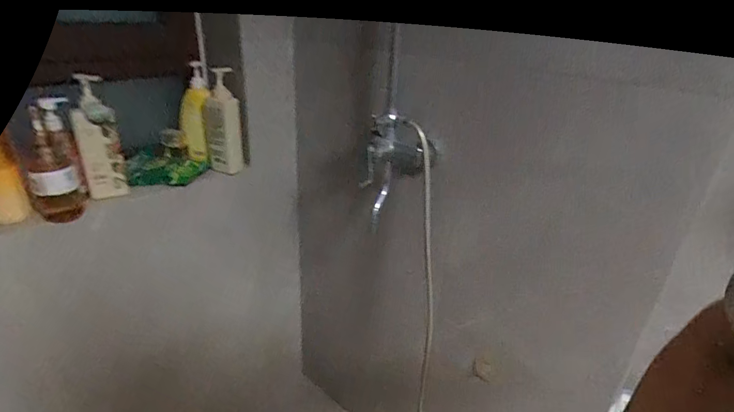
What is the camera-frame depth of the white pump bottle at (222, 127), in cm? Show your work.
Edge pixels: (219, 67), (226, 174)
Actual size parallel to the image plane ≈ 26.7 cm
Size in the image = sqrt((226 - 219)^2 + (174 - 67)^2) = 107 px
Focal length ≈ 410 px
Depth = focal length * actual size / size in the image = 410 * 26.7 / 107 = 102.3 cm
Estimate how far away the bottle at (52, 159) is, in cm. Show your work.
Edge pixels: (39, 97), (64, 222)
Actual size parallel to the image plane ≈ 24.5 cm
Size in the image = sqrt((64 - 39)^2 + (222 - 97)^2) = 127 px
Depth = focal length * actual size / size in the image = 410 * 24.5 / 127 = 79.1 cm
